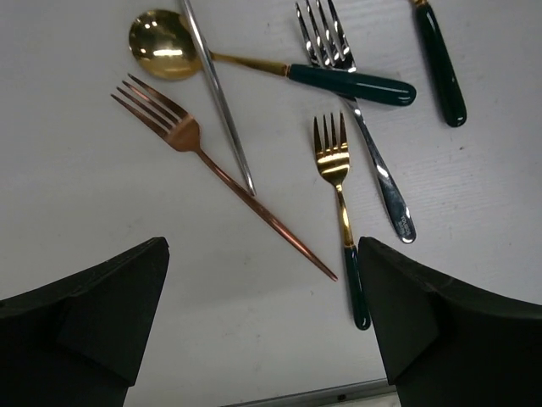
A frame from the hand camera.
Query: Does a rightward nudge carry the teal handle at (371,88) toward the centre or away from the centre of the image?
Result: away from the centre
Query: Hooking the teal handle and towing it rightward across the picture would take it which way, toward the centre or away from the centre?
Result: away from the centre
